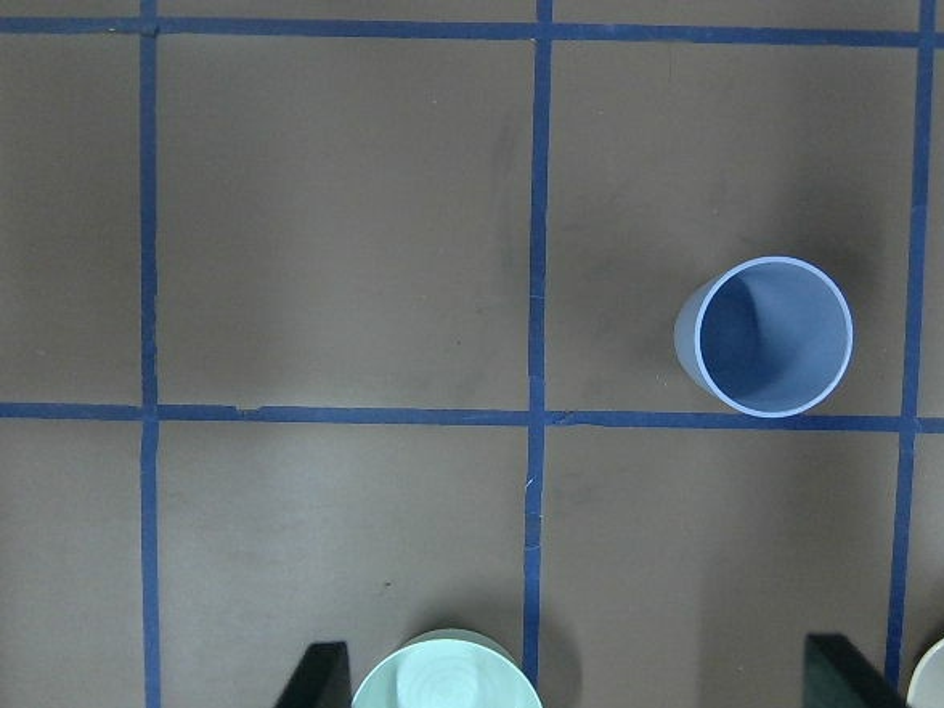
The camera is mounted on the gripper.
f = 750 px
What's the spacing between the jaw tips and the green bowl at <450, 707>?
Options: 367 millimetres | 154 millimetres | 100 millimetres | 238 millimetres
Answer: 367 millimetres
